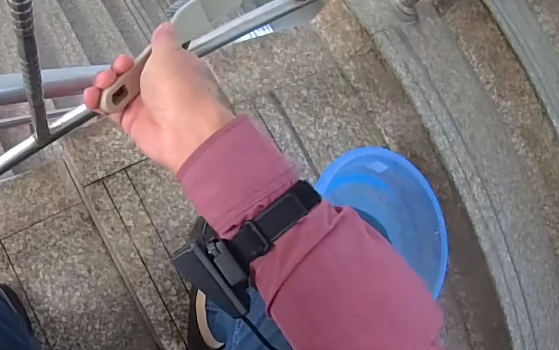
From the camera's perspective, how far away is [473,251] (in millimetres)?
885

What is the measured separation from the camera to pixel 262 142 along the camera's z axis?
1.021 ft

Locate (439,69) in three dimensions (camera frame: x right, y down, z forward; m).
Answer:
(0.393, -0.246, 0.956)

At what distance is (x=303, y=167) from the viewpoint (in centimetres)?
84.9

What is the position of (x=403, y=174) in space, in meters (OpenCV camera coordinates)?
(0.257, -0.005, 0.861)

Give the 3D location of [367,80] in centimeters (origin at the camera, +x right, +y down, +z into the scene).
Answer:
(20.7, -21.2, 95.5)

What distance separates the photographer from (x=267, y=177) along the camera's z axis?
1.000 feet

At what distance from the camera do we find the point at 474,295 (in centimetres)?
91.5

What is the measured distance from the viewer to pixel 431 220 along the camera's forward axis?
85.8 cm

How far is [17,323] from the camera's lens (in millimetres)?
399

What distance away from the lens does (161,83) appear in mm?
320

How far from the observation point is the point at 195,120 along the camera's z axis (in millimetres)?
315

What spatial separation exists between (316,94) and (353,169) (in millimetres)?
207
